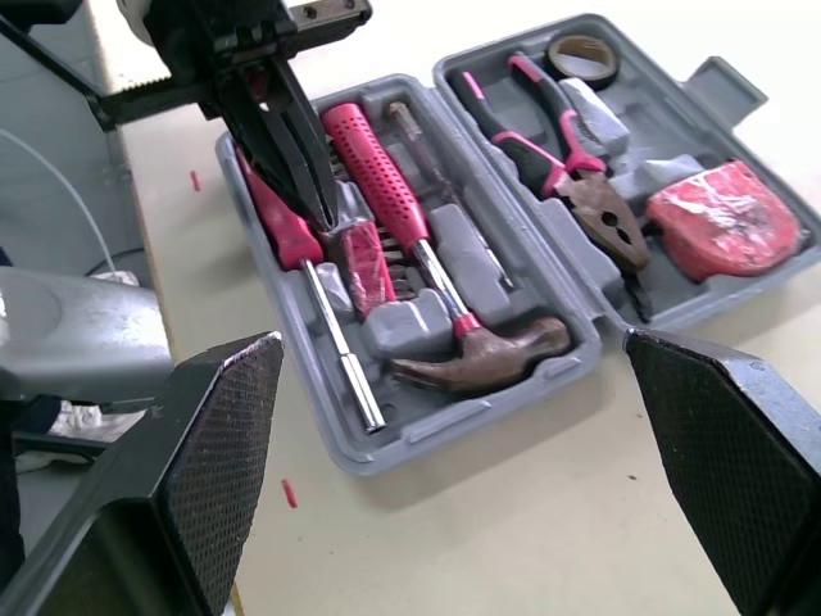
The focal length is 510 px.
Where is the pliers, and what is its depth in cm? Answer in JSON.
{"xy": [566, 141], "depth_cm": 26.5}
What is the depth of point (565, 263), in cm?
22.7
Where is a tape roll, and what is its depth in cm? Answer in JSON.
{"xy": [581, 55], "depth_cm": 30.2}
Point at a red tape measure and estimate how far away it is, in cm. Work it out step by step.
Position in the image: (720, 217)
Endpoints: (670, 255), (775, 195)
Apparent size = √((775 − 670)² + (255 − 195)²) = 121 px
Actual size ≈ 5.8 cm
Depth = focal length × actual size ÷ apparent size = 510 × 5.8 ÷ 121 = 24.4 cm
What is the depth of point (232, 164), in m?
0.264
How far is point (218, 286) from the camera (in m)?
0.254
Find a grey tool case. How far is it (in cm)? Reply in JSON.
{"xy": [725, 85], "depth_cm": 25.9}
